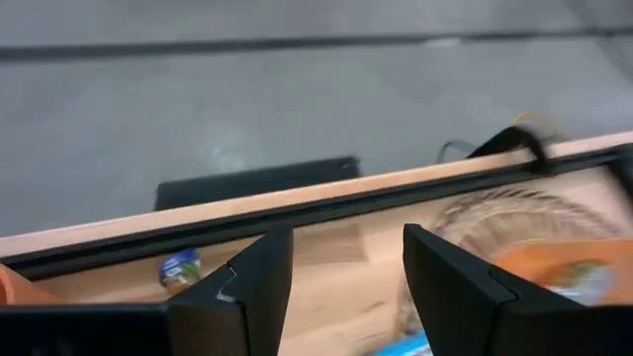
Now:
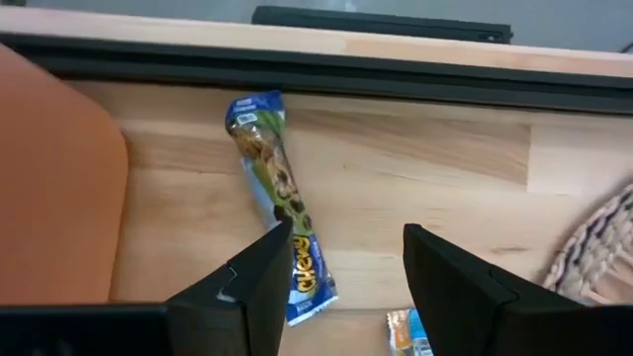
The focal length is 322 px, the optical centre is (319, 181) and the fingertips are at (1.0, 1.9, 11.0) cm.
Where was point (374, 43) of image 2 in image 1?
[253, 201]
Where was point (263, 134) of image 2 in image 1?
[188, 279]
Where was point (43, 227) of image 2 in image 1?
out of view
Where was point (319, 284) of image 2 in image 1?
out of view
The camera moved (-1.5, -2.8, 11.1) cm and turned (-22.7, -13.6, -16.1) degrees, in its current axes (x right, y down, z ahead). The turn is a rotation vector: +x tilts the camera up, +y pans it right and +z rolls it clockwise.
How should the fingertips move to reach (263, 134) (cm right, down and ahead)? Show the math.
Same point in image 1: (188, 279)
Lens distortion: small, but the shift is too small to rely on once the turn is undone
Depth by eye ≈ 17.6 cm
Right of the camera = (x − centre x) × depth ÷ focal length = (263 − 319) × 17.6 ÷ 322 = -3.1 cm
Down from the camera = (y − centre y) × depth ÷ focal length = (134 − 181) × 17.6 ÷ 322 = -2.6 cm
From the fingertips = (right, down, depth) − fingertips = (-3.1, -2.6, 17.6) − (1.0, 1.9, 11.0) = (-4.1, -4.5, 6.6) cm
Between the fingers? no
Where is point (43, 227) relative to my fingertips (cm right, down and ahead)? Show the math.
Same point in image 1: out of view, so can't triangulate
Depth by eye ≈ 12.2 cm
Right of the camera ≈ -10.6 cm
Down from the camera ≈ 1.8 cm
From the fingertips = (right, down, depth) − fingertips = (-10.6, 1.8, 12.2) − (1.0, 1.9, 11.0) = (-11.6, -0.1, 1.2) cm
Between the fingers? no
